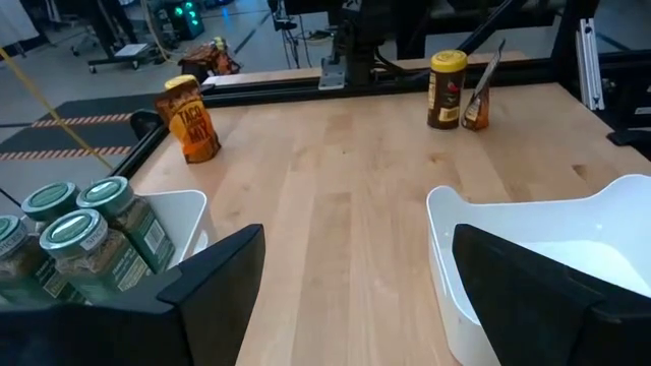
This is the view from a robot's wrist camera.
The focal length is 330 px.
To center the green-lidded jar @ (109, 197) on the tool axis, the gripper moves 8.1 inches to the left and 2.1 inches down.
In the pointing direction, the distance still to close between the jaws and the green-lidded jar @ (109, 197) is 6.8 inches.
